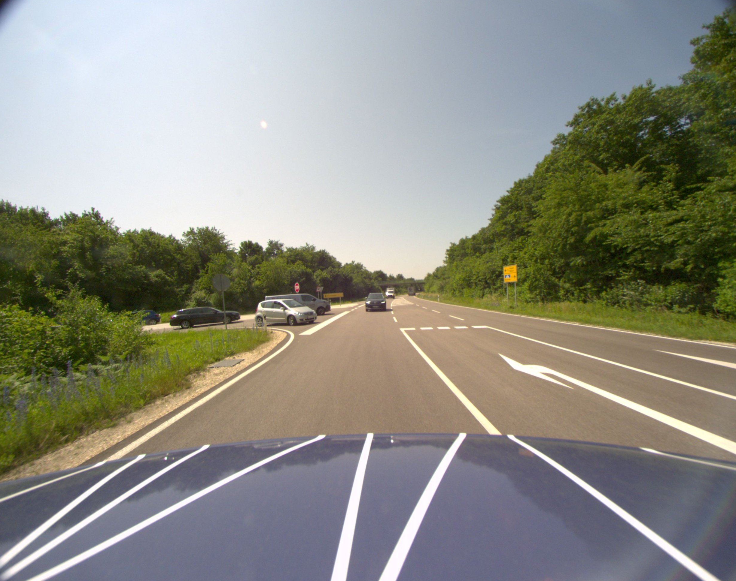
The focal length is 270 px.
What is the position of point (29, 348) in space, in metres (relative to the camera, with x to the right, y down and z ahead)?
(-7.84, 1.36, 6.37)

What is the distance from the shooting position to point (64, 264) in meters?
32.2

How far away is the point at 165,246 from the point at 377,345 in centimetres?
4977

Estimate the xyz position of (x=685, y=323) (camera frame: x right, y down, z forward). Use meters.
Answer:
(11.45, 1.22, 9.72)

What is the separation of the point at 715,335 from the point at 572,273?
40.5ft

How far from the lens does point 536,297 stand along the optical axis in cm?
2220

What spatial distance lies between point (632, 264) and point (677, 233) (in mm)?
3441

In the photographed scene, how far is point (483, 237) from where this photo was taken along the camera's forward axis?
6224 centimetres

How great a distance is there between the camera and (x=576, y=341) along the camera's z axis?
828 centimetres

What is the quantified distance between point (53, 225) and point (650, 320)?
6000 cm

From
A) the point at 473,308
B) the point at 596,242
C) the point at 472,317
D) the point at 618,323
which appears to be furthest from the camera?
the point at 473,308

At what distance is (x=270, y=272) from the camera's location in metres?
43.4

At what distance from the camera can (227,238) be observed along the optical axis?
185 feet

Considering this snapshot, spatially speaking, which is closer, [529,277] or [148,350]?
[148,350]

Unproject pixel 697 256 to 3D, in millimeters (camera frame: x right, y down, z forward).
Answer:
(15513, -1592, 12790)

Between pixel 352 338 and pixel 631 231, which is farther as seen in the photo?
pixel 631 231

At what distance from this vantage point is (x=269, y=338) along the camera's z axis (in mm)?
12206

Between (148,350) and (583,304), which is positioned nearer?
(148,350)

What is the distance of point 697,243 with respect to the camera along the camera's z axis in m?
11.7

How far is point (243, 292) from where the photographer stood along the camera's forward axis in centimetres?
3994

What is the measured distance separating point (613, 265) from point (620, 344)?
11.4 meters

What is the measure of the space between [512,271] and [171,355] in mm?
21775

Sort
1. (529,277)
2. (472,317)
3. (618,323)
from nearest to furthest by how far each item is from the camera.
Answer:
(618,323), (472,317), (529,277)
